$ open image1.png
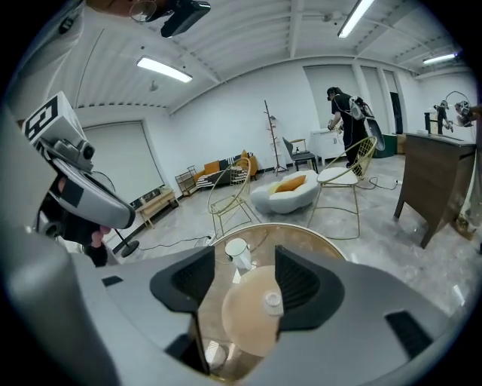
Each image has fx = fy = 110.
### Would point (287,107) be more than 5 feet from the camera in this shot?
Yep

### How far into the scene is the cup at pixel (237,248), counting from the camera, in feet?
1.1 feet

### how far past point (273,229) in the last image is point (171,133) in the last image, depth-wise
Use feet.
8.3 feet

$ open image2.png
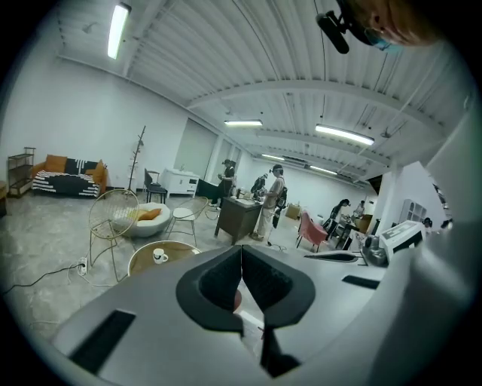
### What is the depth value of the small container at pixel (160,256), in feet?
2.0 feet

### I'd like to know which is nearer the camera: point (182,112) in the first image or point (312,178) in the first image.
Point (312,178) in the first image

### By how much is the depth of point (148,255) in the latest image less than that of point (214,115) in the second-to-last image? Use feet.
6.7 feet

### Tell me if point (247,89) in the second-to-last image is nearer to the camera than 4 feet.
Nope

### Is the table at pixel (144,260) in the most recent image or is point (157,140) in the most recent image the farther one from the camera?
Point (157,140) in the most recent image

